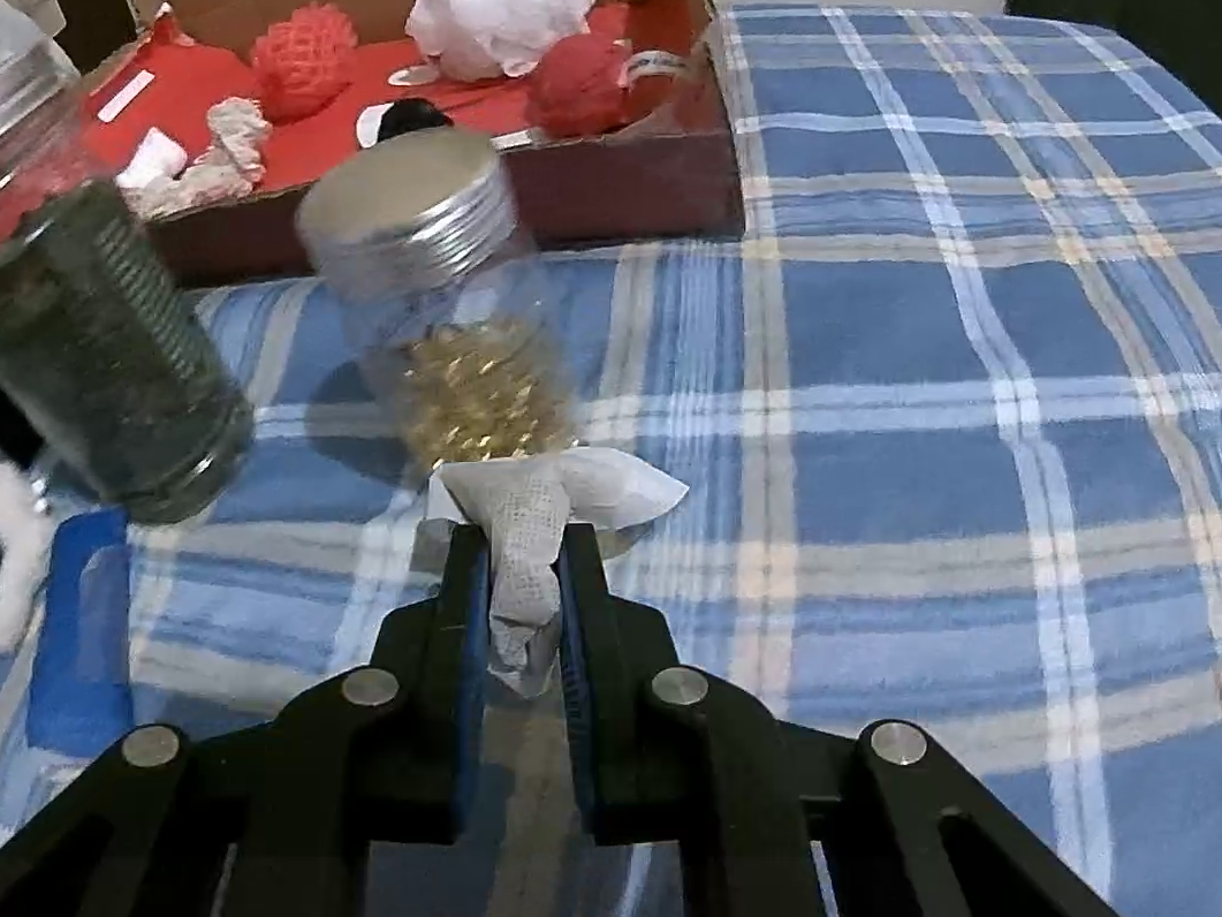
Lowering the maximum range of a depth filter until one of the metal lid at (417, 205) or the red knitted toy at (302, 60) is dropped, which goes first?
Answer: the red knitted toy
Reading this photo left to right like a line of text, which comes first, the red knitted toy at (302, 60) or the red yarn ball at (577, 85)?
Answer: the red knitted toy
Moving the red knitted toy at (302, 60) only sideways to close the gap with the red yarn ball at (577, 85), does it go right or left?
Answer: right
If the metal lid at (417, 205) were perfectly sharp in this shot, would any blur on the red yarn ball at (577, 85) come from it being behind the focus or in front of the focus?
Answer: behind the focus
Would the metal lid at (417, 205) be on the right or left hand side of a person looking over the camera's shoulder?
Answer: left
